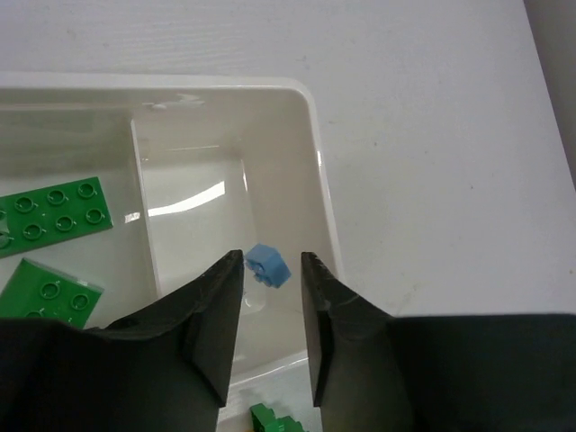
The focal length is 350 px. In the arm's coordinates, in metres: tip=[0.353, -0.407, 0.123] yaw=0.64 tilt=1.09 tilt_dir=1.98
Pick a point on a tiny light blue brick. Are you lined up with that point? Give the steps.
Tiny light blue brick: at (268, 266)
Spot straight below the gripper: (268, 260)
Error right in the image ~ 0.000 m
Error up in the image ~ -0.004 m
Image right, in the arm's axes = (cos(yaw), sin(yaw)) = (cos(0.64), sin(0.64)) = (0.802, 0.597)
Image up, in the arm's axes = (-sin(yaw), cos(yaw)) = (-0.597, 0.802)
Move = error right * image right + error up * image up = 0.000 * (0.802, 0.597) + (-0.004) * (-0.597, 0.802) = (0.002, -0.003) m
New position = tip + move = (0.353, -0.407) + (0.002, -0.003) = (0.355, -0.410) m
Distance to move = sqrt(0.002**2 + (-0.003)**2) = 0.004 m
Lined up (within 0.02 m)? 0.004 < 0.02, so yes
